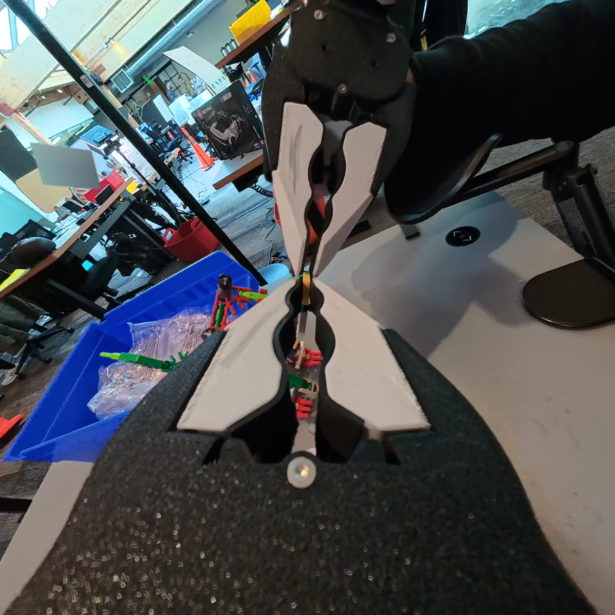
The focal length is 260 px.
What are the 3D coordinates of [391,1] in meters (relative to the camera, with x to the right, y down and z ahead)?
(0.047, -0.171, 0.144)

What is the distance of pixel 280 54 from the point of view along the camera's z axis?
0.149m

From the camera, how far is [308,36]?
147mm

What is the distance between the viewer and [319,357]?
0.856 ft

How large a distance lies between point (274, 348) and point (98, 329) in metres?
0.498

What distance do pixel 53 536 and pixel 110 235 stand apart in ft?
10.165

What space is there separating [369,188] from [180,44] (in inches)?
279.26

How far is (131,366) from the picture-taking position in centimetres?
36.3

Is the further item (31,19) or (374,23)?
(31,19)

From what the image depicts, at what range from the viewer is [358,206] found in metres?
0.154

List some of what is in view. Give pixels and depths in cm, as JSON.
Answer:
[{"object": "blue bin", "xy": [66, 382], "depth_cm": 37.5}, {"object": "dark sleeve", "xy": [499, 83], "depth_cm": 21.2}, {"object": "white table", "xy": [482, 382], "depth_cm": 21.1}, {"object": "short yellow rod", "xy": [305, 290], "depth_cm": 13.5}]

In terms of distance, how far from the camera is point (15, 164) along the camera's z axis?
1679mm

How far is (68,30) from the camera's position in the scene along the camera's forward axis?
4.167 m

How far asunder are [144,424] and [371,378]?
0.200 feet

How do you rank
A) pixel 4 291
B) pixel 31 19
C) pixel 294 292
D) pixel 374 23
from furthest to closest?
pixel 4 291
pixel 31 19
pixel 374 23
pixel 294 292

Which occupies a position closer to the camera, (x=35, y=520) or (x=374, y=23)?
(x=374, y=23)

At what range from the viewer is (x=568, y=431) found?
6.75 inches

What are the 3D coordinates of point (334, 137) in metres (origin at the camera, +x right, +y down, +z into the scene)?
(0.018, -0.115, 0.174)
